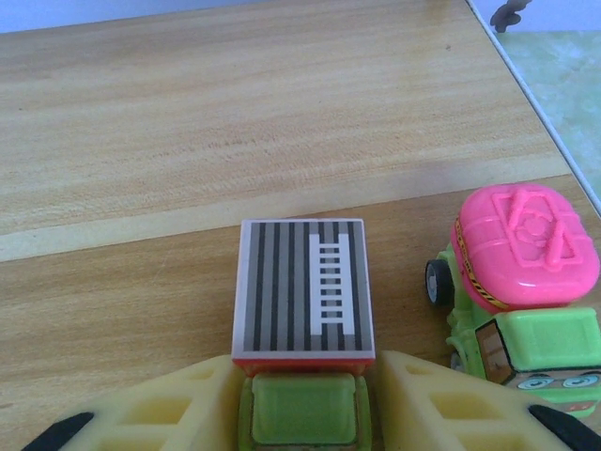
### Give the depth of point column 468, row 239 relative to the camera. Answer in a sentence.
Point column 468, row 239 lies at roughly 8.3 cm from the camera.

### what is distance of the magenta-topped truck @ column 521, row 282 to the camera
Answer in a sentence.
From the lens, the magenta-topped truck @ column 521, row 282 is about 7.3 cm away.

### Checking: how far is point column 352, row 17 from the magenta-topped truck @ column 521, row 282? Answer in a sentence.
The distance of point column 352, row 17 from the magenta-topped truck @ column 521, row 282 is about 14.3 cm.

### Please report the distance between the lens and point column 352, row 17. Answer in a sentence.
The estimated depth of point column 352, row 17 from the camera is 16.6 cm.

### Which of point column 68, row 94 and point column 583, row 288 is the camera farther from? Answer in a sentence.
Between point column 68, row 94 and point column 583, row 288, the one lying at greater depth is point column 68, row 94.

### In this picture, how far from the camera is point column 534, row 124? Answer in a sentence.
Point column 534, row 124 has a depth from the camera of 13.5 cm.

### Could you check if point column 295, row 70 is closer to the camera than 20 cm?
Yes

